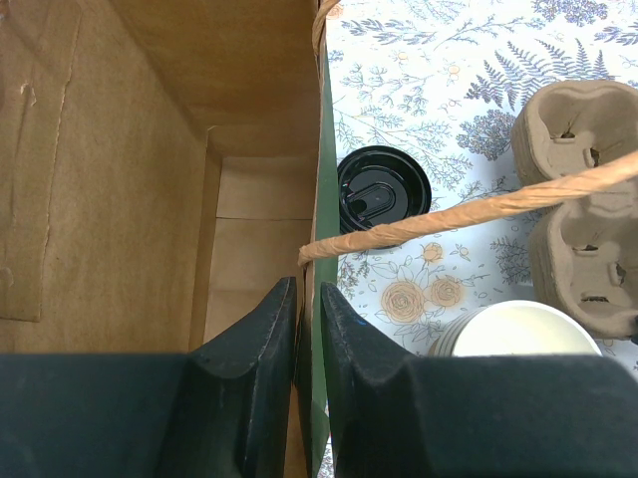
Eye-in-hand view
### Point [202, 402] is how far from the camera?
I'd say 4.0cm.

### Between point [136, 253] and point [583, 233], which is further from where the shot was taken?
Point [583, 233] lies farther out.

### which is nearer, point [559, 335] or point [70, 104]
Point [70, 104] is nearer the lens.

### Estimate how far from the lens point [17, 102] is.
About 15.5cm.

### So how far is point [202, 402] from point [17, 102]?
Close to 17.3cm.

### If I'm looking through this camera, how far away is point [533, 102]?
About 32.7cm from the camera.

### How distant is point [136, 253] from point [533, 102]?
They're about 33.3cm apart.

